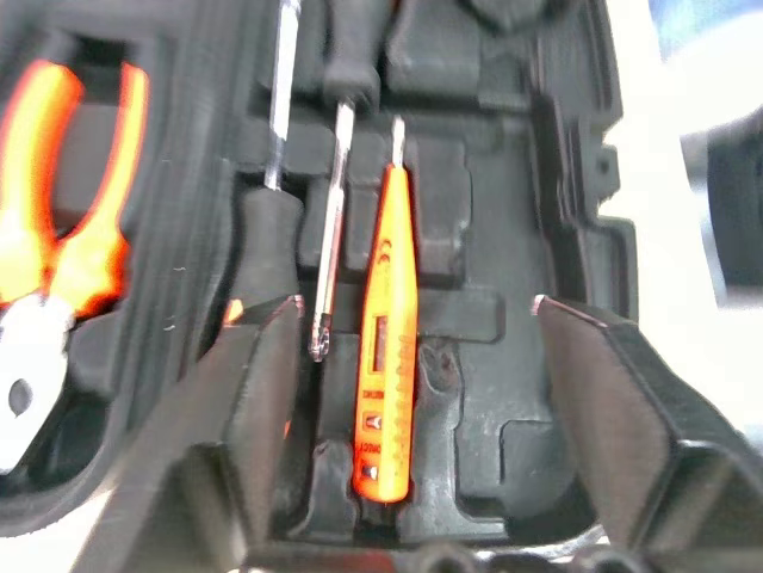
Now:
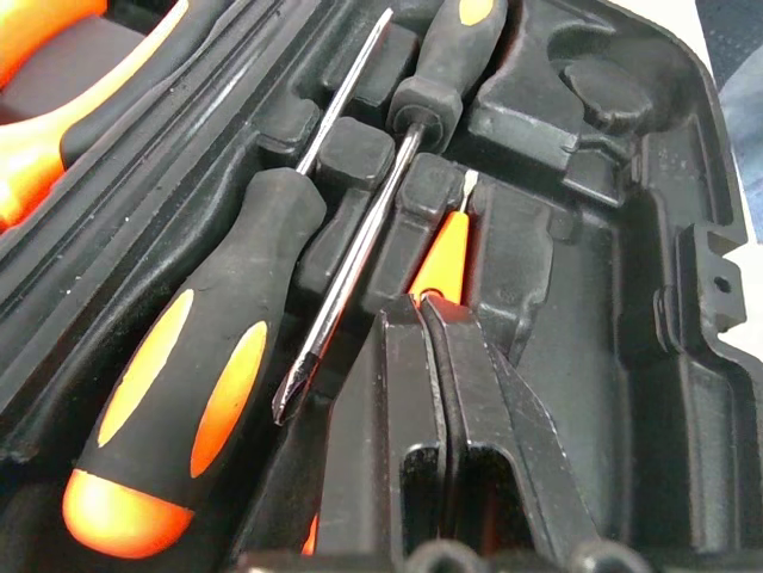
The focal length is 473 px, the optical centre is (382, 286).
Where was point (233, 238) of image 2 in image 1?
[249, 253]
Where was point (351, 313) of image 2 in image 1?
[341, 272]
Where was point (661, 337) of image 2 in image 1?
[563, 218]
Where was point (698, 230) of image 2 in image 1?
[581, 126]
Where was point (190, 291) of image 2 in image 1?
[237, 301]
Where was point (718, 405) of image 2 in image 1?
[604, 260]
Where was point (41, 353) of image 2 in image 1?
[175, 365]
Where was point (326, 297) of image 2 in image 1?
[319, 271]
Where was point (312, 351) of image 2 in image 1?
[325, 311]
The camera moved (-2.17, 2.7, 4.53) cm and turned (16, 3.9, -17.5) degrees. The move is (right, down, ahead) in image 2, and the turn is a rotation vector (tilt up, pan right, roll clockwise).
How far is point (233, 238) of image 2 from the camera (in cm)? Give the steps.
Match in image 1: (249, 253)
Lens distortion: small
With the camera's turn undone = (249, 253) rotated by (-16, -3.9, 17.5) degrees = (209, 340)
Parallax in y = 340 − 238 = 102 px
Pixels from centre = 340 − 286 = 54 px
Depth = (focal length × move down − pixels from centre × move ahead) ÷ parallax = (473 × 2.7 − 54 × 4.53) ÷ 102 = (1277.1 − 244.62) ÷ 102 = 1032.48 ÷ 102 = 10.1 cm
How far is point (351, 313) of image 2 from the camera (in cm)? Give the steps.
Match in image 1: (341, 272)
Lens distortion: small
With the camera's turn undone = (341, 272) rotated by (-16, -3.9, 17.5) degrees = (293, 388)
Parallax in y = 388 − 313 = 75 px
Pixels from centre = 388 − 286 = 102 px
Depth = (focal length × move down − pixels from centre × move ahead) ÷ parallax = (473 × 2.7 − 102 × 4.53) ÷ 75 = (1277.1 − 462.06) ÷ 75 = 815.04 ÷ 75 = 10.9 cm
